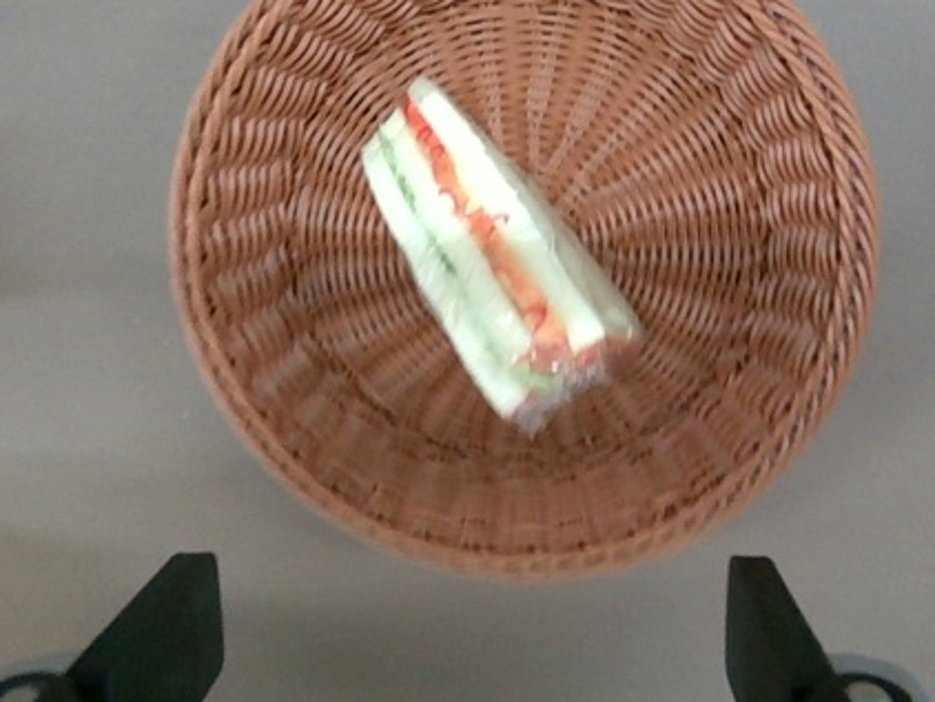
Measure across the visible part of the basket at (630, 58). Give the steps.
Physical span ≈ 28.8 cm
Edge pixels: (208, 69), (840, 385)
Span in the image = √((840 - 208)² + (385 - 69)²) = 707 px
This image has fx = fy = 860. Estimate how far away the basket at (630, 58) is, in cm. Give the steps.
Distance = focal length × physical span / span in the image = 860 × 28.8 / 707 = 35.0 cm
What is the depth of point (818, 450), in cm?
42.7
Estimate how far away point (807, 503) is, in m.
0.434
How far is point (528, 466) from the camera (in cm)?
41.5
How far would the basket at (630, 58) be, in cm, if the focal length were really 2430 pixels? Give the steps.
Distance = focal length × physical span / span in the image = 2430 × 28.8 / 707 = 99.0 cm
